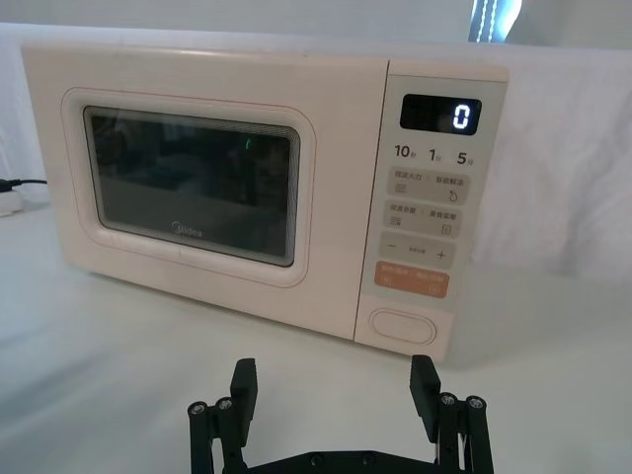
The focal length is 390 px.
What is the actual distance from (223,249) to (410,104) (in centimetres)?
21.5

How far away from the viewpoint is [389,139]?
28.5cm

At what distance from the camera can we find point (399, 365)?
0.352 m

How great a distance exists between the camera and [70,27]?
0.737 m

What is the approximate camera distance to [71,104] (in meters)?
0.365

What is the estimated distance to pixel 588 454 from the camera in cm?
27.7

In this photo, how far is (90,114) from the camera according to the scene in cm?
36.7

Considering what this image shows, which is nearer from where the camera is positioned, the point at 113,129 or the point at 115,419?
the point at 115,419

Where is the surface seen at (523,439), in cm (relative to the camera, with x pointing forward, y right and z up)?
(28.5, 15.4, -14.8)

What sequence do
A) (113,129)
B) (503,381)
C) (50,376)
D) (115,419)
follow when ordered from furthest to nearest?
(113,129)
(503,381)
(50,376)
(115,419)

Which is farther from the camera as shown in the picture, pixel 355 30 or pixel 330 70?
pixel 355 30

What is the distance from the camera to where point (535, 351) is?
38.7 centimetres

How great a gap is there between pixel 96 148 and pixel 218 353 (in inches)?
9.22

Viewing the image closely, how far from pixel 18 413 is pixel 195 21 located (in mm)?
664

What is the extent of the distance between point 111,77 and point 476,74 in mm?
299

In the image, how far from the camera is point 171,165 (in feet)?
1.182

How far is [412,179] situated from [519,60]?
1.266ft

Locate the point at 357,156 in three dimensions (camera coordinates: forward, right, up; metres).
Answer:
(0.297, 0.032, 0.063)

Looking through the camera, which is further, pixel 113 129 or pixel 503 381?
pixel 113 129

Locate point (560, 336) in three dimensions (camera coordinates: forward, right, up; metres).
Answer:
(0.414, 0.263, -0.104)

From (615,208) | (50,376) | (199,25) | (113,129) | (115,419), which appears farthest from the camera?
(199,25)

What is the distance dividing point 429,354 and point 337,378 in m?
0.083

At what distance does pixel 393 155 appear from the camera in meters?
0.288
